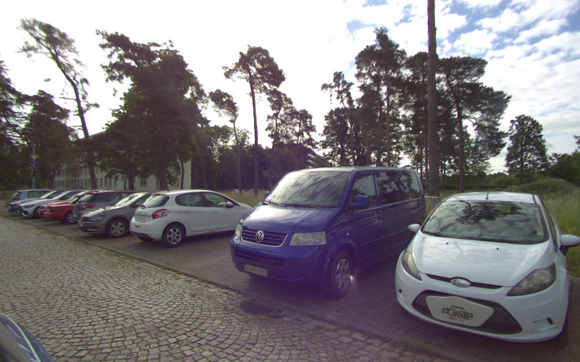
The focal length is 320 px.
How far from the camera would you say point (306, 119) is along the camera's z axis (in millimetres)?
66062

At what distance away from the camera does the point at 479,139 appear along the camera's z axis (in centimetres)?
4407

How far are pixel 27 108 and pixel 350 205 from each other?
64.4 metres

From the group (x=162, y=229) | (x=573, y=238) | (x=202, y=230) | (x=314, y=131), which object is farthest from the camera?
(x=314, y=131)

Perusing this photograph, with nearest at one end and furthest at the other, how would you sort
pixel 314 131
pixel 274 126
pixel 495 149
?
pixel 495 149 → pixel 314 131 → pixel 274 126

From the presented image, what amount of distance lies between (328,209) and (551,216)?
104 inches

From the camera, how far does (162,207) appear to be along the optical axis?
8402mm

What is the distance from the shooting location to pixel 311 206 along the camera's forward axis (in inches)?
193

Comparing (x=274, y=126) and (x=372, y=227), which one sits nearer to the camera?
(x=372, y=227)

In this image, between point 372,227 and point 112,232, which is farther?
point 112,232

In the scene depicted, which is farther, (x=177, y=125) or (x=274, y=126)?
(x=274, y=126)

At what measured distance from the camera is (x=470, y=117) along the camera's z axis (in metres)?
45.2

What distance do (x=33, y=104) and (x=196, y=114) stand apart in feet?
133

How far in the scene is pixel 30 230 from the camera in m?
13.4

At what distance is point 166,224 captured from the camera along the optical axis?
328 inches

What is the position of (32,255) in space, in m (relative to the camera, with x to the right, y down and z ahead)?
(-6.04, 1.71, 7.50)

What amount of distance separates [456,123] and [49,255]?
146ft

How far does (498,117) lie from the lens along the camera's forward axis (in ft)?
137

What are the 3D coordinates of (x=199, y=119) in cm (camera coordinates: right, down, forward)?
(-850, -558, 3020)

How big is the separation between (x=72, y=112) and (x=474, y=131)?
5143 centimetres

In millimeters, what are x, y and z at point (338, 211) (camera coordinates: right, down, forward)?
(687, 429, 4653)

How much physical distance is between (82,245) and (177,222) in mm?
3463

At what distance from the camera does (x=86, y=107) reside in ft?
124
